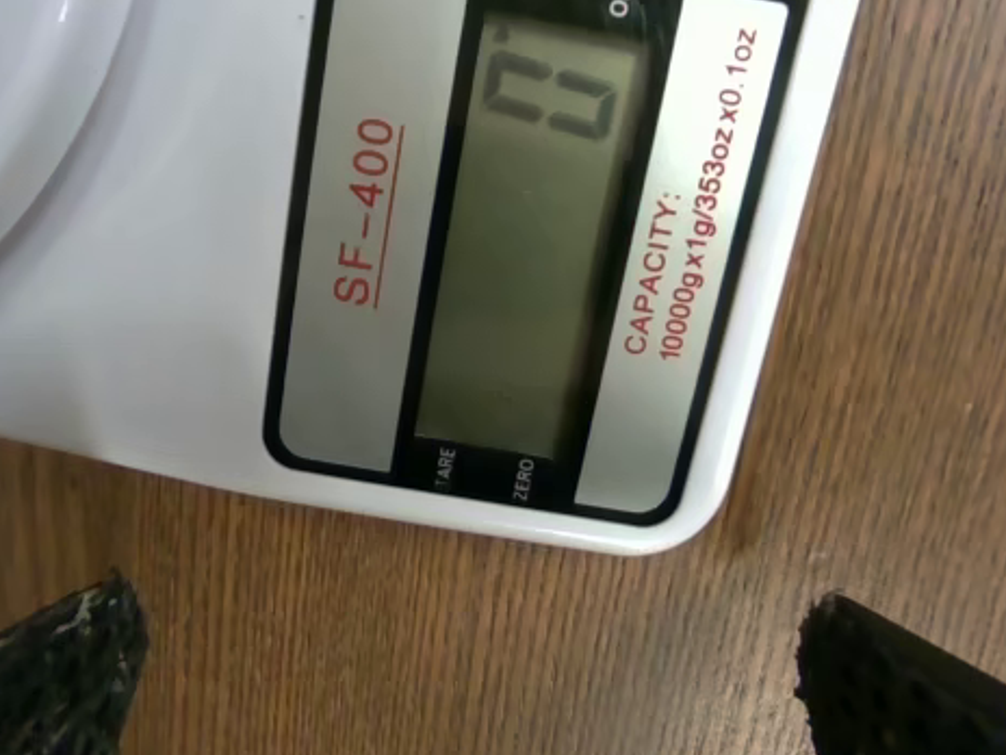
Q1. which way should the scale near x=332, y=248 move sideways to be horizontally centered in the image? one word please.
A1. right

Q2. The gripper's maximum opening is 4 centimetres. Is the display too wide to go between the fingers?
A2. No

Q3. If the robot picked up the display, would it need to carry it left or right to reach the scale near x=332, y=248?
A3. left

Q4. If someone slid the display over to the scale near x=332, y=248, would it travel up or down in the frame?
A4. down

